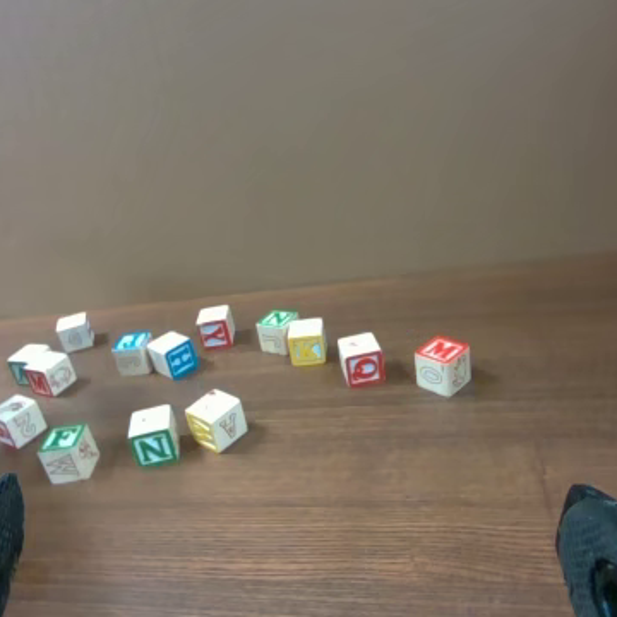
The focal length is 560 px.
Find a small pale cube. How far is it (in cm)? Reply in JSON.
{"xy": [153, 429], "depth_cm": 38.7}
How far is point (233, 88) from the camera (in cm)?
54.5
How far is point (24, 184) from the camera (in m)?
0.624
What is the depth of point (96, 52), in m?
0.546
